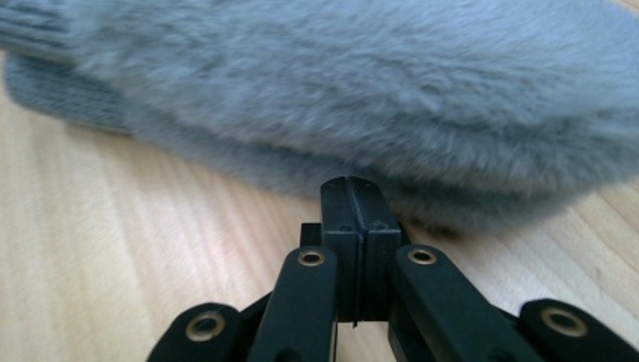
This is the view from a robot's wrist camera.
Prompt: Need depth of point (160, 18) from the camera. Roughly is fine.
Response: That's 10 centimetres.

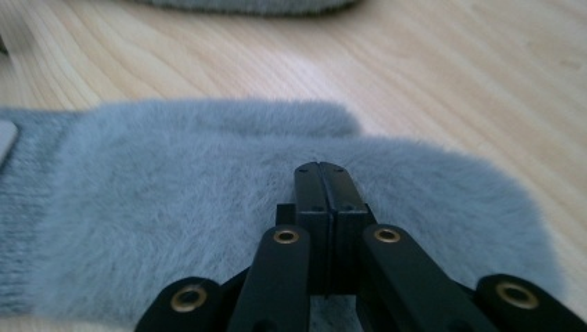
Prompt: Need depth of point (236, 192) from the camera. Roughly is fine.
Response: That's 11 centimetres.

